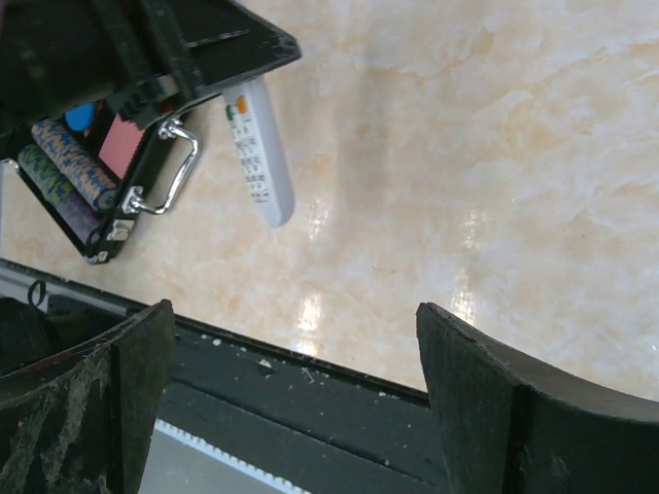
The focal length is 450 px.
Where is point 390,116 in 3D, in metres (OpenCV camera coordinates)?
(0.050, -0.109, 0.375)

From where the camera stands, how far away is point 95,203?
0.48 m

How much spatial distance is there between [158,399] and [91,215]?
437 mm

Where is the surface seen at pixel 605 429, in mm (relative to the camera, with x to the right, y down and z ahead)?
(36, 24, 59)

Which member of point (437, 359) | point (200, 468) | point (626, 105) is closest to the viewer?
point (437, 359)

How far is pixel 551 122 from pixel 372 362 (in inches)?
9.18

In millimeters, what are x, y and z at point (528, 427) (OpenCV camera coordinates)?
(34, 31, 78)

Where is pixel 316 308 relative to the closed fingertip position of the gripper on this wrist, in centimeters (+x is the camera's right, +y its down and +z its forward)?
(-0.1, 3.5, 26.3)

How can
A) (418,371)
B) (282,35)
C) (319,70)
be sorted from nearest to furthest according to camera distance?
(282,35)
(418,371)
(319,70)

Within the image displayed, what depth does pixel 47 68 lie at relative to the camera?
0.644ft

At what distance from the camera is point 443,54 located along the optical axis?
0.35 meters

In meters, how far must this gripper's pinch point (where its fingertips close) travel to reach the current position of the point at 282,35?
0.18

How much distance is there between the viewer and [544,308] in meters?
0.33

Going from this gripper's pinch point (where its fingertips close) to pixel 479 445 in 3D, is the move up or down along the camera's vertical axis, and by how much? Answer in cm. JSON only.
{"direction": "down", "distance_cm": 2.2}

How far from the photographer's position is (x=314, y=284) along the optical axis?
41.2 centimetres

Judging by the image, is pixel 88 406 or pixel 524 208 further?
pixel 524 208

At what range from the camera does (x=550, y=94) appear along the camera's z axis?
32.2 cm

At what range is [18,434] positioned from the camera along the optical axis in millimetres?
64

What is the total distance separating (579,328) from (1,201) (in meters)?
0.82

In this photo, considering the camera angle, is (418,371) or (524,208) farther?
(418,371)

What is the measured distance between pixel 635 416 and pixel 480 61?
333mm

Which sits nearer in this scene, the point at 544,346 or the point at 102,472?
the point at 102,472

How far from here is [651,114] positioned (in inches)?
11.70

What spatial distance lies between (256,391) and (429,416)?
172 mm

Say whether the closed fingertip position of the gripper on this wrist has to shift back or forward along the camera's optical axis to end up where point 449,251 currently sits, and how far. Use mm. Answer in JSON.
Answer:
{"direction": "forward", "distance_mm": 209}

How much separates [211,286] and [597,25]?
1.297 feet

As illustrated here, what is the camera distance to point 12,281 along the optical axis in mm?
640
